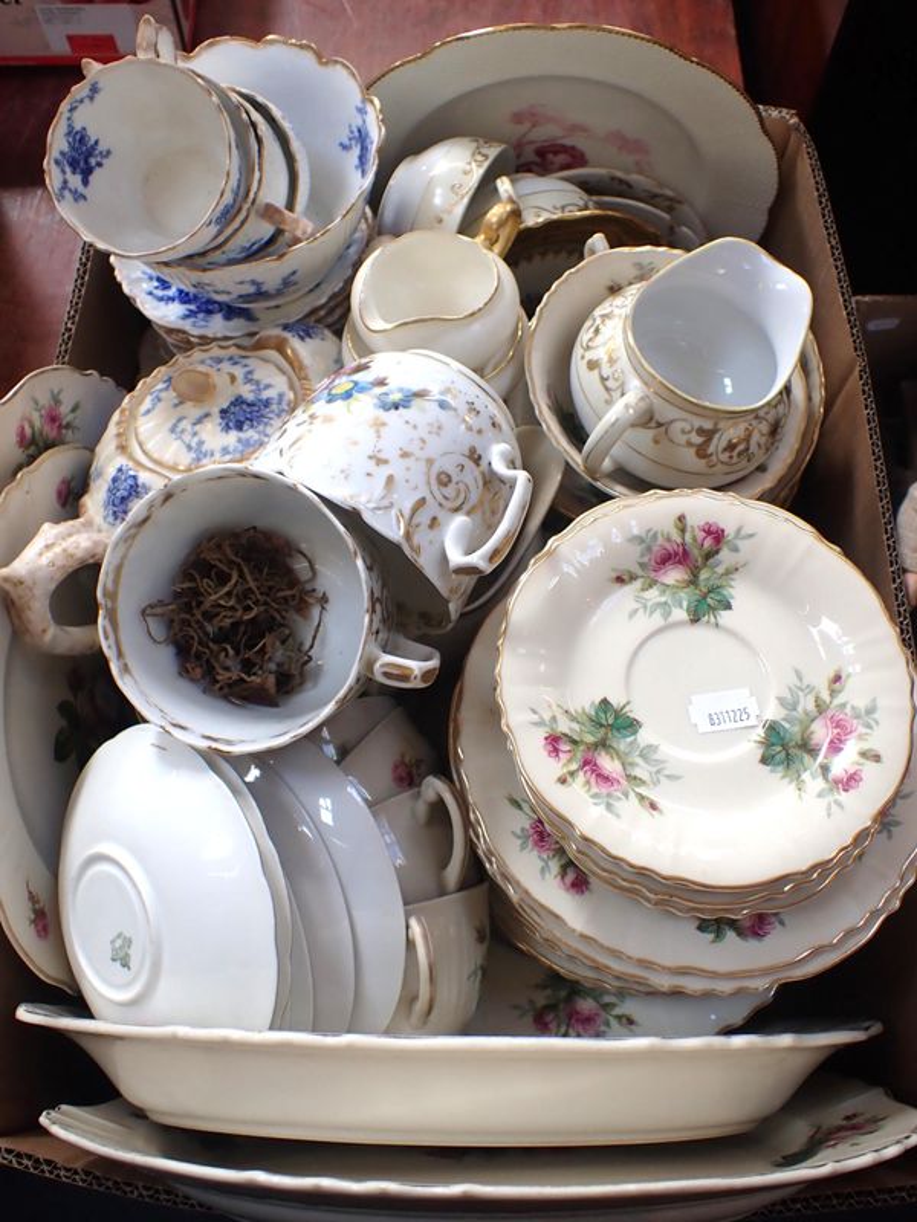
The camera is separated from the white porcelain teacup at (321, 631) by 60 cm.
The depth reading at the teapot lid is 63 cm.
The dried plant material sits 59 cm from the camera.
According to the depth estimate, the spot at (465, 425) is 58 cm from the camera.
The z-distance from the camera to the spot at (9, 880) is 57 cm.
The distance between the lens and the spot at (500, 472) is 58 cm.
